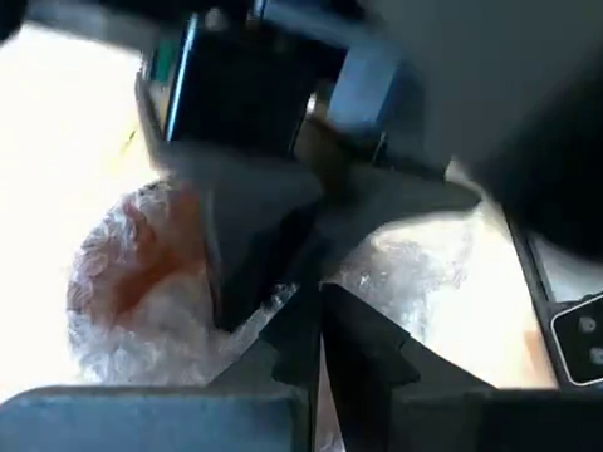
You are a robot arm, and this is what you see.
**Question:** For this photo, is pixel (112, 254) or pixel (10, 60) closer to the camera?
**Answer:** pixel (112, 254)

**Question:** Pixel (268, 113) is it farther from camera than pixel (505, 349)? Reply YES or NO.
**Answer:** NO

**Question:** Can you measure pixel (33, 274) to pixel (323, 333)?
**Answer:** 0.156 metres

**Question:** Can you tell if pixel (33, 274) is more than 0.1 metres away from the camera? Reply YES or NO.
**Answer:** YES

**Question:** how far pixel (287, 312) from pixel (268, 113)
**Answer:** 0.040 metres

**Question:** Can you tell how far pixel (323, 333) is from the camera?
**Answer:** 0.092 metres

